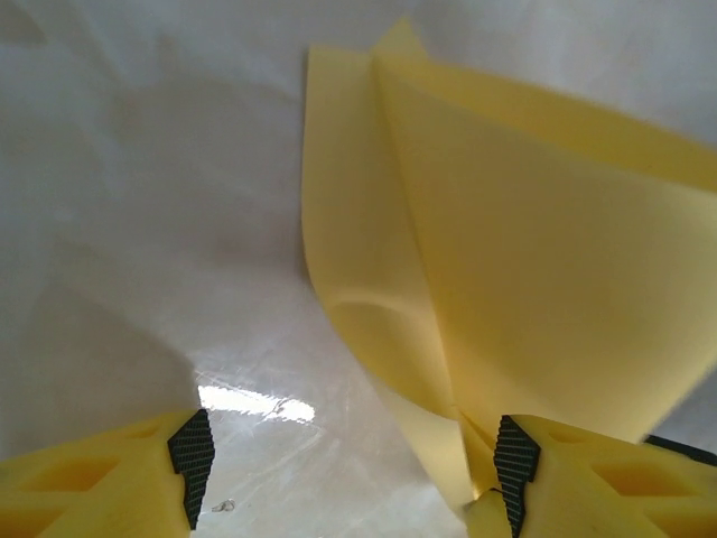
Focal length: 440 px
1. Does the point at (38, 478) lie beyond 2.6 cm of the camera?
Yes
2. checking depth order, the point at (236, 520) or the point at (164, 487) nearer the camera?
The point at (164, 487) is the nearer one.
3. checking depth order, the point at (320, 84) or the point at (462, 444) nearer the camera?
It looks like the point at (320, 84) is nearer.
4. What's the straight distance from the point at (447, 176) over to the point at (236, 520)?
Just about 10.1 cm.
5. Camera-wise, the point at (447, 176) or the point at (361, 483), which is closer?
The point at (447, 176) is closest.
